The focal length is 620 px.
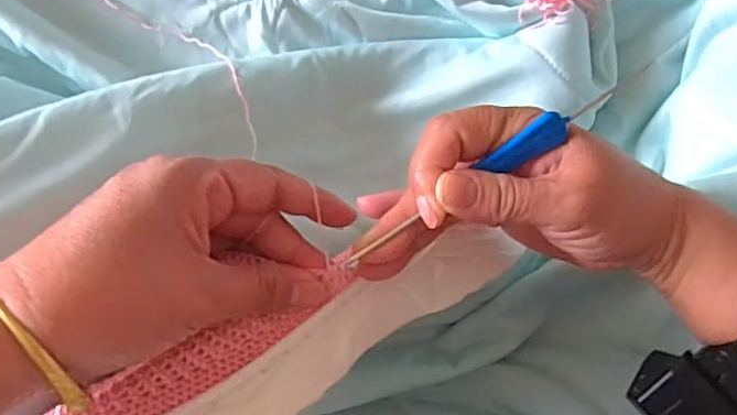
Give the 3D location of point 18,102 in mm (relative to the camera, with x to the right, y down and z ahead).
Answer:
(-183, -56, 350)

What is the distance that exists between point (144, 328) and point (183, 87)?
0.530 feet

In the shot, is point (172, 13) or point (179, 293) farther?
point (172, 13)

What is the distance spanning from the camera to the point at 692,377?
27.1 cm

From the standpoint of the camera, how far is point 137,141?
0.327 m

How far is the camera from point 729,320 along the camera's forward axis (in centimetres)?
25.6

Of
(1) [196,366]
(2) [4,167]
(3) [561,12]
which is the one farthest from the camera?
(3) [561,12]

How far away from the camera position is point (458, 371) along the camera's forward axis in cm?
38.2

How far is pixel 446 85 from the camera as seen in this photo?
377 mm

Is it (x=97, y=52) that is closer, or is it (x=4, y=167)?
(x=4, y=167)

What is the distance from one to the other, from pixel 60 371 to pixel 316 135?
0.660 feet

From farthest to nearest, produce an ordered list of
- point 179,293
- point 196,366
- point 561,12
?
point 561,12
point 196,366
point 179,293

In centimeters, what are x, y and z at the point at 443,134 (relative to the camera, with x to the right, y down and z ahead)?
(3.1, -2.9, 24.6)

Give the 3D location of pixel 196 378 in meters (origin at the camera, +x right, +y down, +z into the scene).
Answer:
(-0.067, 0.067, 0.261)

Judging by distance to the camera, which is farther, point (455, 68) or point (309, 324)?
point (455, 68)

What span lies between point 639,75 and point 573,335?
0.173 m

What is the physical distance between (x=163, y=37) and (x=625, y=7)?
0.944 feet

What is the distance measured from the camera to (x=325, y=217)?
0.930 feet

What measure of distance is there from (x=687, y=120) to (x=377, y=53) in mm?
197

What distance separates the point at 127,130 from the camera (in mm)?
326

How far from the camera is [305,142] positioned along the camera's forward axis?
0.378 m

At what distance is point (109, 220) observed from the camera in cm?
22.8

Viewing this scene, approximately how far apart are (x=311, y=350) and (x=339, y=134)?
6.13 inches
